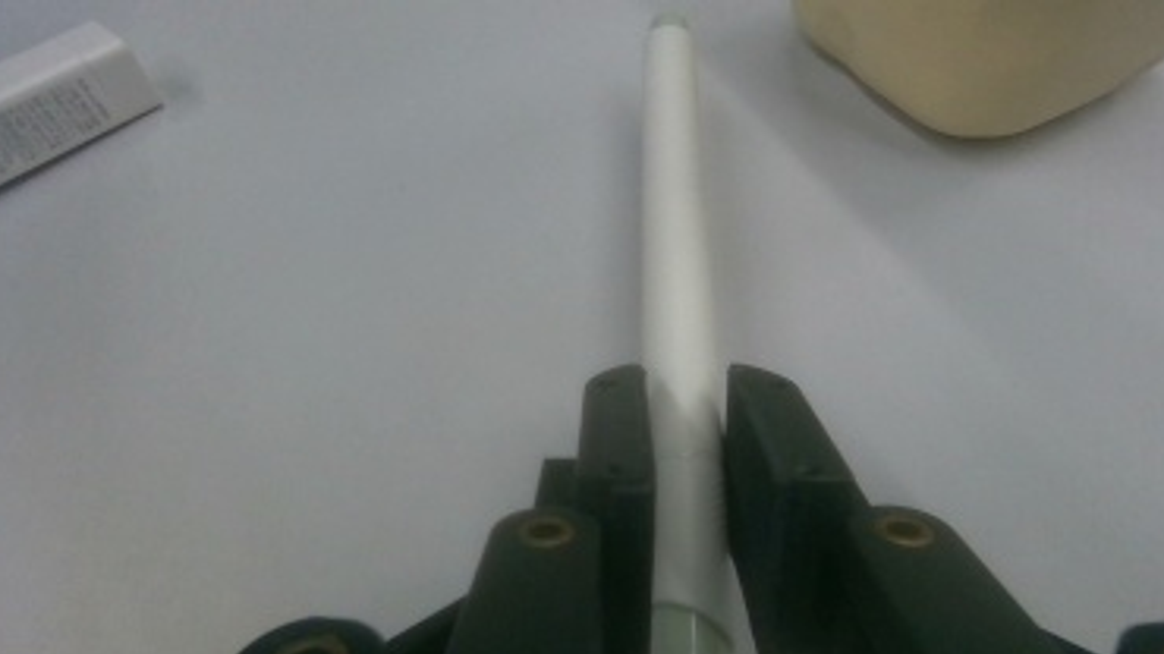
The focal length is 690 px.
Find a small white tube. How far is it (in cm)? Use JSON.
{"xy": [690, 646], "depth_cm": 7.7}
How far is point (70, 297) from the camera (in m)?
0.162
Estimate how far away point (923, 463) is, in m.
0.129
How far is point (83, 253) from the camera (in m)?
0.169
